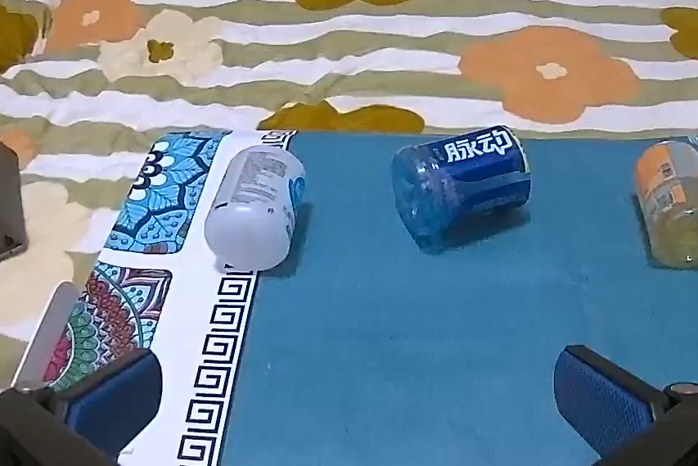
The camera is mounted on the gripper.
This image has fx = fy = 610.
> To shift a zoomed-in viewing window from the blue cup at (463, 184) over to the white-and-blue cup at (256, 205), would the window move right or left? Format: JSON
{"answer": "left"}
> Imagine arms parked at each side of the frame. Which arm, left or right, would need to stretch more to reach the blue cup at (463, 184)? Format: JSON
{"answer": "left"}
